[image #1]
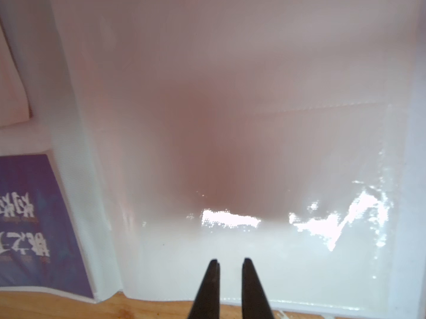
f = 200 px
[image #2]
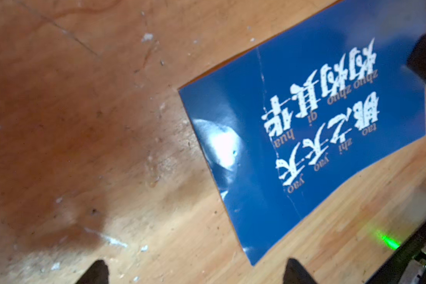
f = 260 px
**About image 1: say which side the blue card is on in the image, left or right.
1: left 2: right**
1: left

